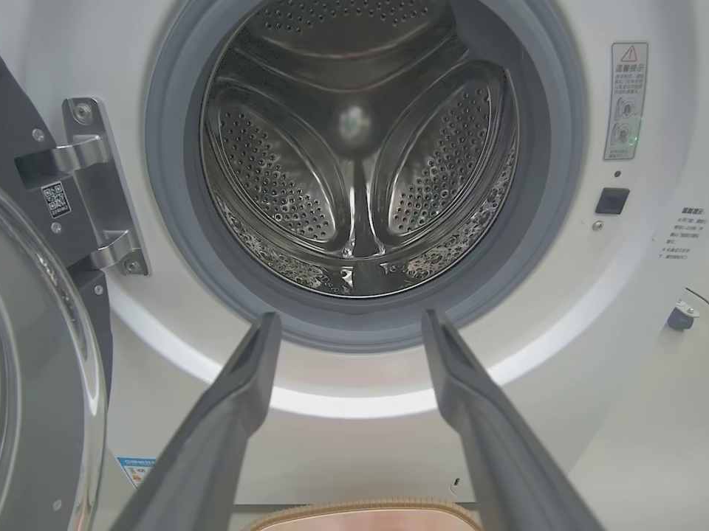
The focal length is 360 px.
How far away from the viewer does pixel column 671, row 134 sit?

231 mm.

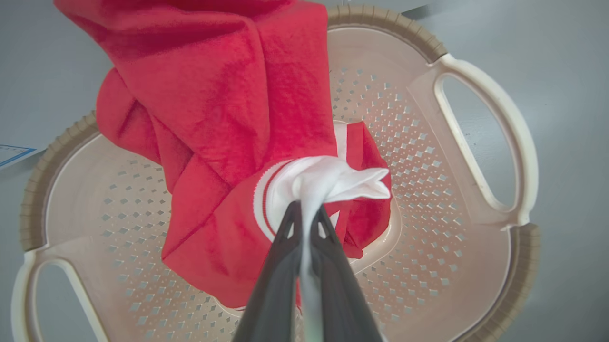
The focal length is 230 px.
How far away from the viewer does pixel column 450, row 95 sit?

305 mm.

